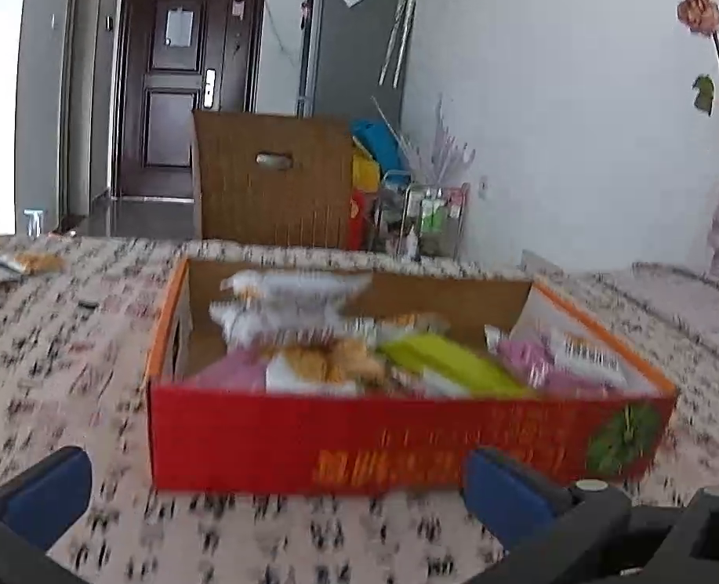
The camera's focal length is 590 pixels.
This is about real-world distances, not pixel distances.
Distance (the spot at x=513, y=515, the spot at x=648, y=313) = 74.8 cm
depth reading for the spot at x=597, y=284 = 86.8 cm
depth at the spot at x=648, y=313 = 75.9 cm
